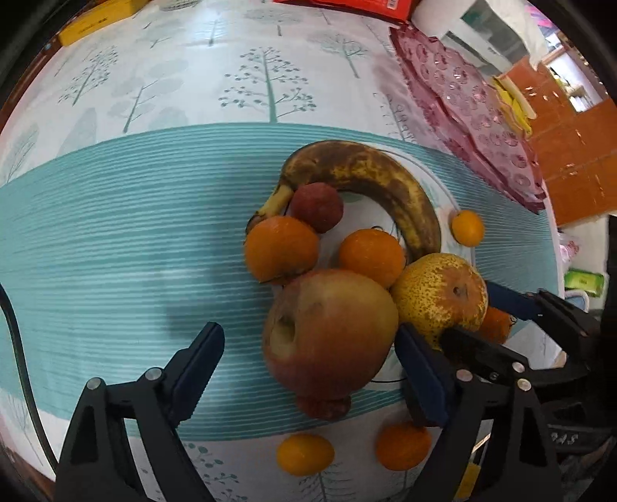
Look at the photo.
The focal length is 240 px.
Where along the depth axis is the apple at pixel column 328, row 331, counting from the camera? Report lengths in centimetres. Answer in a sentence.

It's about 8.6 centimetres away.

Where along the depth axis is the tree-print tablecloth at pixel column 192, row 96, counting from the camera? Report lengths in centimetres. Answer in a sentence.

It's about 15.0 centimetres away.

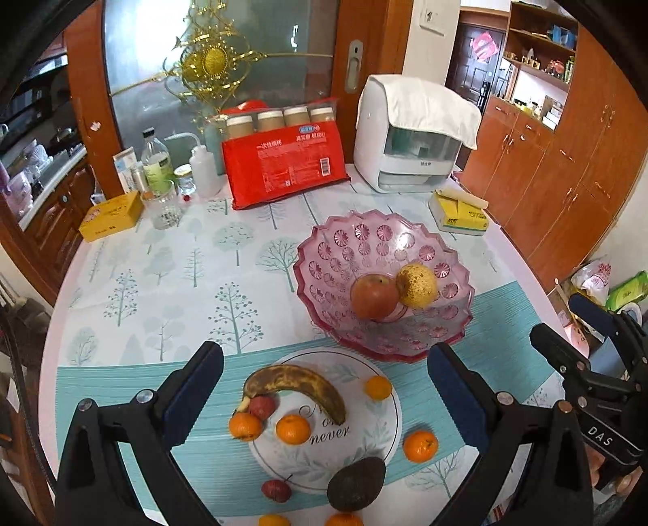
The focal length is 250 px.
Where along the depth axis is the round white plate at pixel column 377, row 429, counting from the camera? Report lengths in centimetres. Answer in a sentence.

It's about 27.5 centimetres away.

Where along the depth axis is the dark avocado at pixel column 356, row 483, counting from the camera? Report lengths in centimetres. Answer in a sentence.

It's about 19.4 centimetres away.

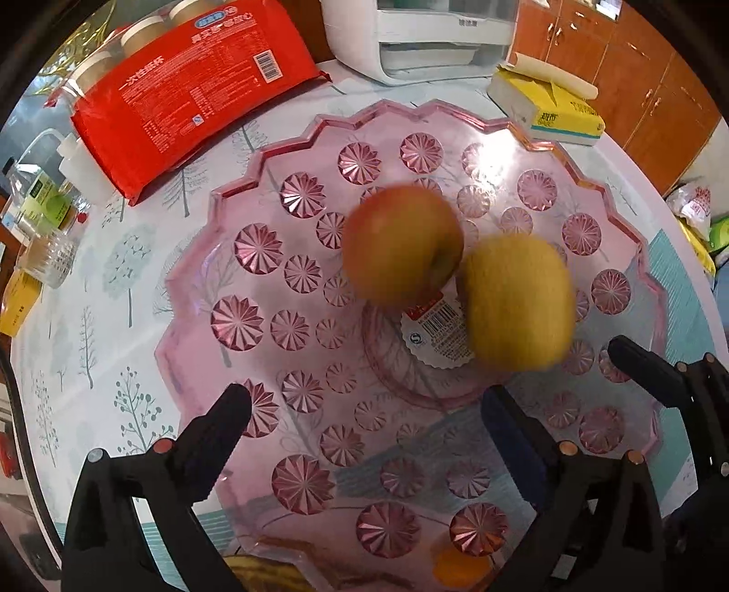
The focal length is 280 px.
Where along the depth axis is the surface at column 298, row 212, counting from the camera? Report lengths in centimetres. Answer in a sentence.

It's about 15.9 centimetres away.

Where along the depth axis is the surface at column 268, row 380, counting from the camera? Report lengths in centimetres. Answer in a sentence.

It's about 13.0 centimetres away.

